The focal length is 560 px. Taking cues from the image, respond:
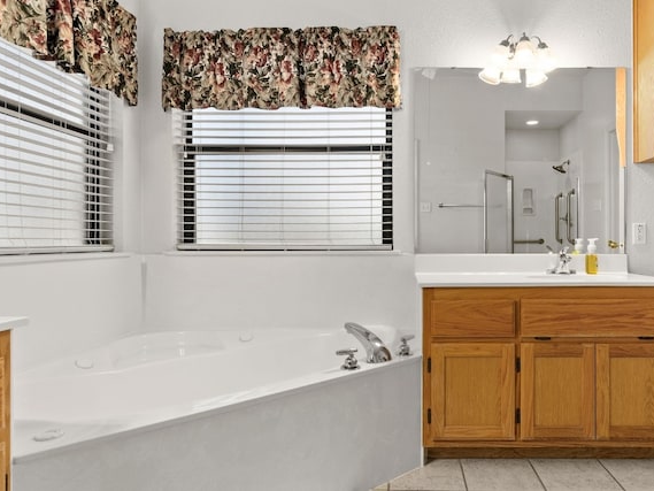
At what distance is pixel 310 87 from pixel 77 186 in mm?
1269

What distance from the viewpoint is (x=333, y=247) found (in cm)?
314

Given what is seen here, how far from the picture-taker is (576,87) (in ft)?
9.84

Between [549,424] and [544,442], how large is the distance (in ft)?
0.26

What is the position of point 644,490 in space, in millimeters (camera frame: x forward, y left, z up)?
(2179, -1238, -956)

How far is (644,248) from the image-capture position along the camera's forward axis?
2.99 metres

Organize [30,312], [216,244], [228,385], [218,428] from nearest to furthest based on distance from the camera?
[218,428]
[30,312]
[228,385]
[216,244]

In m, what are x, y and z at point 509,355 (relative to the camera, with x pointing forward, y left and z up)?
(2.43, -0.79, -0.48)

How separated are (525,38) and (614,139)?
73cm

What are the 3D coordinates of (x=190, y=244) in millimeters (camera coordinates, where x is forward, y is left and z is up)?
(3183, 766, 6)

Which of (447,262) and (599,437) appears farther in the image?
(447,262)

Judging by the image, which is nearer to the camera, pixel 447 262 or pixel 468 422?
pixel 468 422

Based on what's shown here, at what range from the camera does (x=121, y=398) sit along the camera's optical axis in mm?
2339

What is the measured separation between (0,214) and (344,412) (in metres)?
1.50

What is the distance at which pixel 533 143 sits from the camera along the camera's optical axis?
2.98 m

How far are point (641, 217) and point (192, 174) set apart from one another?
2.47 metres

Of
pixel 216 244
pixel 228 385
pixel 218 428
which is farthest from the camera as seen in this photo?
pixel 216 244

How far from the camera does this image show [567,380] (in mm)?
2416

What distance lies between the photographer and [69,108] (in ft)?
8.94

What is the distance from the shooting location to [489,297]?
8.04 ft

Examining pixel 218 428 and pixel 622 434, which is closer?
pixel 218 428

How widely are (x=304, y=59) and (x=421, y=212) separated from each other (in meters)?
1.02

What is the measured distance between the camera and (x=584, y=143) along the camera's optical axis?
9.85 feet
